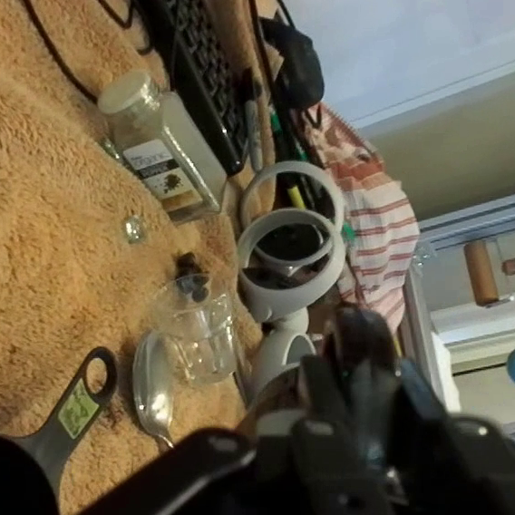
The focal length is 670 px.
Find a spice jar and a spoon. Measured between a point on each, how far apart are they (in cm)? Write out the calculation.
Spice jar: pixel (157, 137), depth ≈ 42.6 cm
Spoon: pixel (152, 368), depth ≈ 39.3 cm
Offset in the image plane ≈ 14.6 cm
Depth offset = 42.6 - 39.3 = 3.3 cm
Distance = √(offset in the image plane² + depth offset²) = √(14.6² + 3.3²) = 15.0 cm
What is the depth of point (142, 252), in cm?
44.2
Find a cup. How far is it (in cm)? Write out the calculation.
Pixel: (193, 300)
Edge pixels: (187, 276), (201, 384)
Size in the image = √((201 - 187)² + (384 - 276)²) = 109 px
Actual size ≈ 7.8 cm
Depth = focal length × actual size / size in the image = 670 × 7.8 / 109 = 47.9 cm
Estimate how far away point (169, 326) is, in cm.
43.2
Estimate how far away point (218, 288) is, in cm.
48.6
